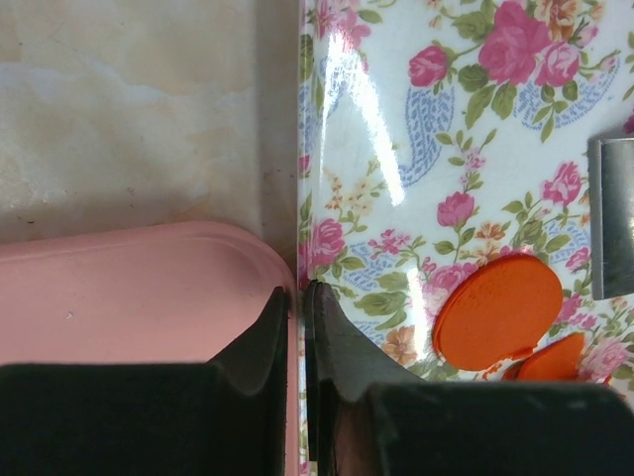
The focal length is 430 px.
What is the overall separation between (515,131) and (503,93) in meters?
0.016

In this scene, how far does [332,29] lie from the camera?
0.120 m

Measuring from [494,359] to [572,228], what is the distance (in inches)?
2.83

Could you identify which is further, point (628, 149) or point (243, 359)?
point (628, 149)

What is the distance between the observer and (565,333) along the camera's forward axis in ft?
0.732

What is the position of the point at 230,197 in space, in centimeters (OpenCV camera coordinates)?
(-2.8, -1.3, 13.6)

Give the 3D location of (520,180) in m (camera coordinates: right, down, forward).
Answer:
(0.078, -0.022, 0.166)

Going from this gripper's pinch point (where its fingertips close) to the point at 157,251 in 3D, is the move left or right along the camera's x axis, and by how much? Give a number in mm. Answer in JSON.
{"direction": "left", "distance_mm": 46}

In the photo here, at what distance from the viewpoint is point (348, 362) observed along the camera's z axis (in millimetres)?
84

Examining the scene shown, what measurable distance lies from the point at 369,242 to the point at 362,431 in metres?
0.111

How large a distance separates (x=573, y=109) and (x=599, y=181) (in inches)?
1.45

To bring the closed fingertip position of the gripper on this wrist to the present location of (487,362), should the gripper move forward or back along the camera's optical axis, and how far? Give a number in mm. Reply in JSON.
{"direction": "forward", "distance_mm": 61}

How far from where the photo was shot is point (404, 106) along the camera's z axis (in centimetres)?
13.7

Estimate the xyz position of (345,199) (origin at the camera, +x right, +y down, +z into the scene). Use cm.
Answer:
(0.9, -1.3, 14.6)

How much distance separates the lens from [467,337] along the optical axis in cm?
19.6

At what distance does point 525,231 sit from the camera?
0.587 ft

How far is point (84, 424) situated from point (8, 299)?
125 millimetres

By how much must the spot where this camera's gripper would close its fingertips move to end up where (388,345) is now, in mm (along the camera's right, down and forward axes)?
(36, 27, 38)

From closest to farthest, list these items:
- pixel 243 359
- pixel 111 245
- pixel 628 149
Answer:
pixel 243 359 < pixel 111 245 < pixel 628 149

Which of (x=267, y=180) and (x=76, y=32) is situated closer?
(x=76, y=32)

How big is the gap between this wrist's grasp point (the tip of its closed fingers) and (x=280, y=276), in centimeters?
1.0

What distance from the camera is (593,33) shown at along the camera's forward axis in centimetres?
14.6

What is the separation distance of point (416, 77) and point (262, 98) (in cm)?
4.9

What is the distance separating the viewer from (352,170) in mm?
142

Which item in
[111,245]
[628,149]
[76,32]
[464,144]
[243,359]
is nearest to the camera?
[243,359]

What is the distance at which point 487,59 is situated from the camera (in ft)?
0.455

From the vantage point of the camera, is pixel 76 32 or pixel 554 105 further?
pixel 554 105
